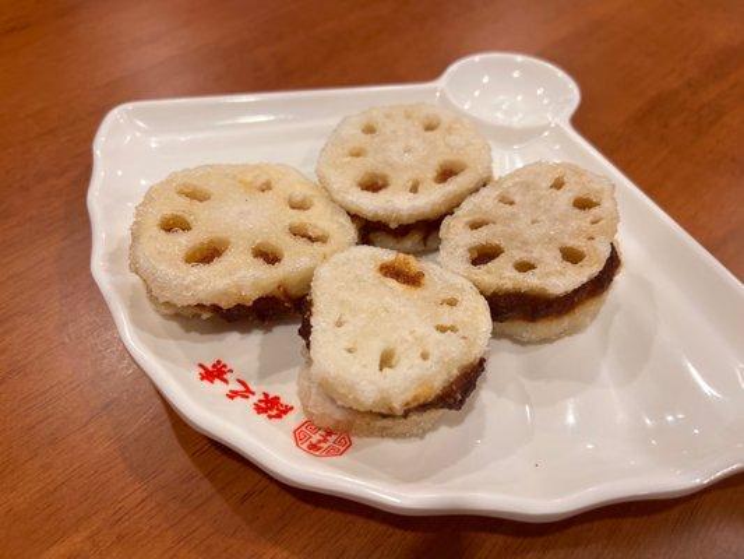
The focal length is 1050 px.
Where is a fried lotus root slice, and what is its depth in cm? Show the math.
Location: (233, 239)
Endpoints: (130, 253), (351, 222)
Size in pixels = √((351 − 130)² + (253 − 222)²) = 223 px
Actual size ≈ 6.5 cm
Distance from the camera = focal length × actual size / size in pixels = 1050 × 6.5 / 223 = 30.6 cm
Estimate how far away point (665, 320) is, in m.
0.319
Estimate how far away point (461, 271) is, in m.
0.300
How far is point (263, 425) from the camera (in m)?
0.282
